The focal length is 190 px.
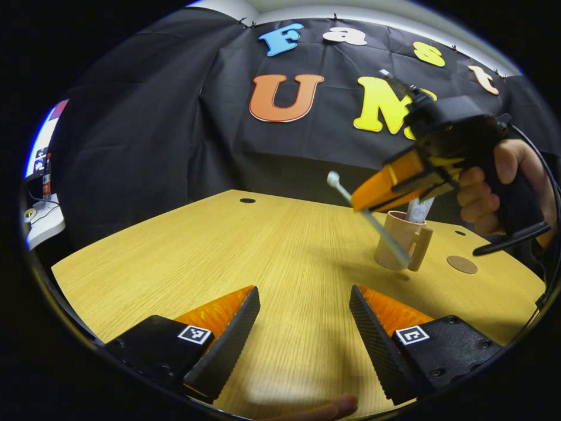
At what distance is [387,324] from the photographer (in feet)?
0.24

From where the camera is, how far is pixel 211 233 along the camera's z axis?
1.095ft

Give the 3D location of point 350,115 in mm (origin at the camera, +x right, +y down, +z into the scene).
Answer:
(245, -407, 578)

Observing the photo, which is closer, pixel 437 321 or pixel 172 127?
pixel 437 321

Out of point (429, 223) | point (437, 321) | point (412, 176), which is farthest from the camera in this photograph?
point (429, 223)

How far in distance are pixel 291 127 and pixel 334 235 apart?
488mm

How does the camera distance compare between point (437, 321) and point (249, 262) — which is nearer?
point (437, 321)

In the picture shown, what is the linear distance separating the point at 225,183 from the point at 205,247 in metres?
0.51

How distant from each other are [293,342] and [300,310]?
4.7 cm

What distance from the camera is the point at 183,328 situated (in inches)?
2.73

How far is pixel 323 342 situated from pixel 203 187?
766mm

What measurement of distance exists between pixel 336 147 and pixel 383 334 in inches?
25.84

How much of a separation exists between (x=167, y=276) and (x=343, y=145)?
657 mm

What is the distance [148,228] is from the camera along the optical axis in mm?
306

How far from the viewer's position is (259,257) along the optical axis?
273mm

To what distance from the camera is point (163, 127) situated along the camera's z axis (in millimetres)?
537

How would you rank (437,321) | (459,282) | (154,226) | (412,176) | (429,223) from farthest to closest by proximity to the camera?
(429,223) → (154,226) → (459,282) → (412,176) → (437,321)

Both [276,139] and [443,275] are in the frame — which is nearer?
[443,275]

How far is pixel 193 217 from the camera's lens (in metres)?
0.40

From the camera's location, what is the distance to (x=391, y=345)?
54 millimetres

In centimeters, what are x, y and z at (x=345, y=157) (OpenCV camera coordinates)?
(22.4, -21.7, 61.2)

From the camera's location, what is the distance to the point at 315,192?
67.2cm

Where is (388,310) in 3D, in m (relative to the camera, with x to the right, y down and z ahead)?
(0.067, 0.074, 0.089)
